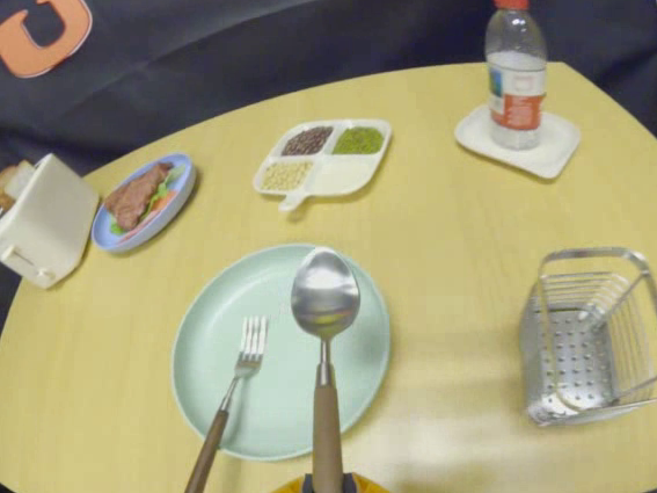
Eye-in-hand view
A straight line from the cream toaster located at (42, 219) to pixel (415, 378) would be 57.1 cm long.
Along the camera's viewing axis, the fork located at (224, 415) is 26.4 cm out.
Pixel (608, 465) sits 16.2 cm from the camera.
